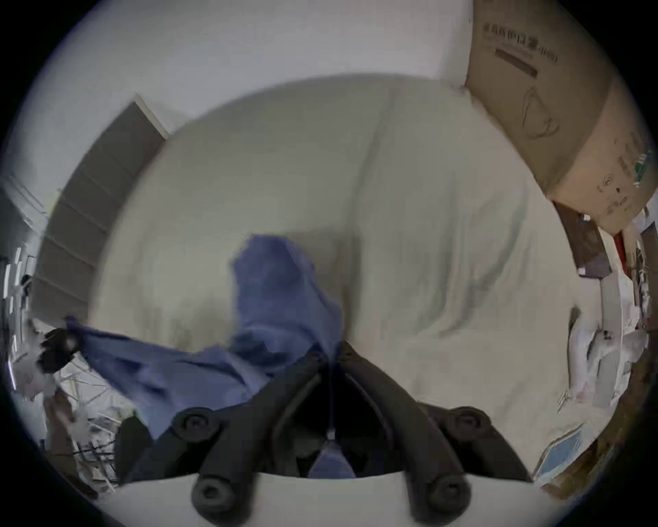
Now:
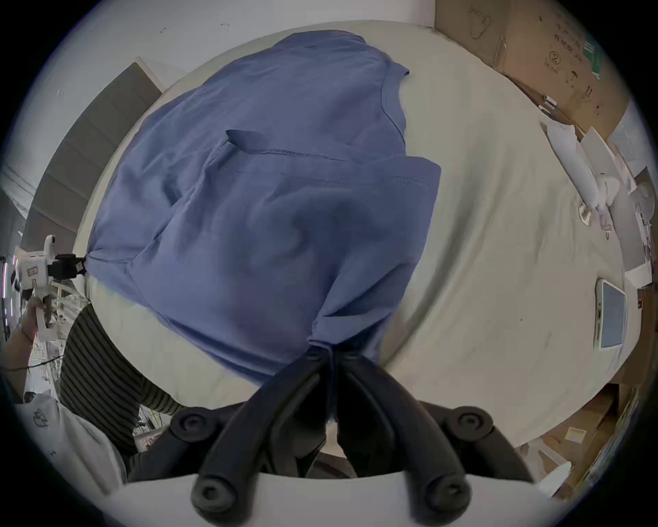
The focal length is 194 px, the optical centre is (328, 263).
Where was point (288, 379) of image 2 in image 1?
on the gripper
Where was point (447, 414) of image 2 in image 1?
on the gripper
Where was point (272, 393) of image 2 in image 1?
on the gripper
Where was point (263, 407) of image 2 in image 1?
on the gripper
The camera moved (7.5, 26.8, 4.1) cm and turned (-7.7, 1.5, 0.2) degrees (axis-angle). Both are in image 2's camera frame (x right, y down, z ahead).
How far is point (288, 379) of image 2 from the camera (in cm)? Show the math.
Same point in image 1: it moves with the camera, so can't triangulate
Depth by eye ≈ 7.1 cm
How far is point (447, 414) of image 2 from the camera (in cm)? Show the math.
Same point in image 1: it moves with the camera, so can't triangulate
Depth by eye ≈ 4.7 cm
